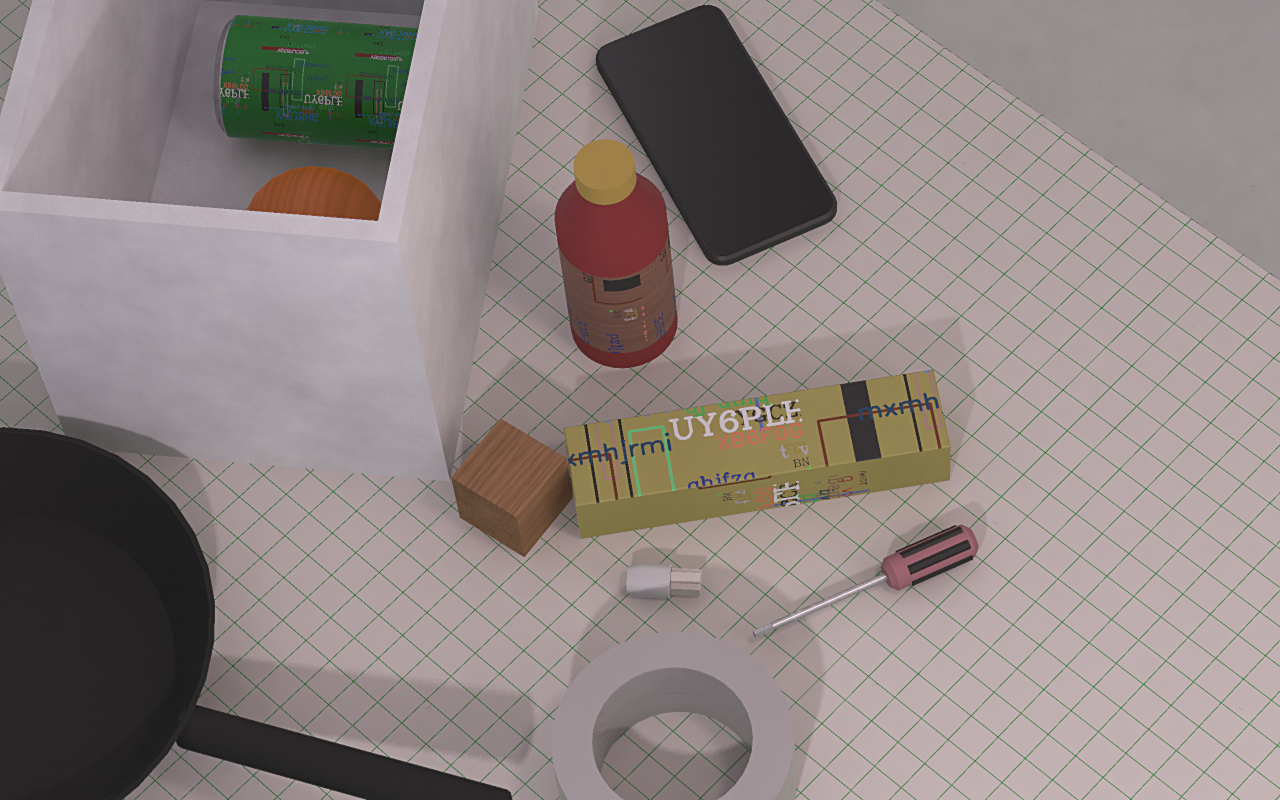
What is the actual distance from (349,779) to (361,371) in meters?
0.202

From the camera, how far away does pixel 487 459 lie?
1.759 meters

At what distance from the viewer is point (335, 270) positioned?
1.642m

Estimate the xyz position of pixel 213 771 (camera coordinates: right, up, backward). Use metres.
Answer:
(-0.208, -0.181, -1.726)

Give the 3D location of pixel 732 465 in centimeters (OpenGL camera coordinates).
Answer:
(4.6, -3.3, -175.6)

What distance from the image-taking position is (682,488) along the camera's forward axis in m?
1.751

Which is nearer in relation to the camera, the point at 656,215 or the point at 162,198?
the point at 656,215

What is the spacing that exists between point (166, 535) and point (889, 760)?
1.232ft

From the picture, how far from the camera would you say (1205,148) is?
9.288ft

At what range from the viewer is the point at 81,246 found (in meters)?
1.655

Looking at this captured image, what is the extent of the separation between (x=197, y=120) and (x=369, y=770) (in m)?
0.441

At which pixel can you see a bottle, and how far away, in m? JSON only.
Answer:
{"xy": [616, 259], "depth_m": 1.744}

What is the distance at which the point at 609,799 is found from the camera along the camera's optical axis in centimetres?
165.2

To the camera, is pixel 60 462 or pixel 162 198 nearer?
pixel 60 462

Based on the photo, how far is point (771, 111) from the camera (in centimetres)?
189.8

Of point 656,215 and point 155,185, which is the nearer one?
point 656,215

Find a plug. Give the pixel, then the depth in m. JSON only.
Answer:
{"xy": [662, 581], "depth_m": 1.749}

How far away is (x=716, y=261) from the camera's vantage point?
185.5 cm

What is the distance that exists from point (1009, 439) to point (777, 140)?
0.217 m
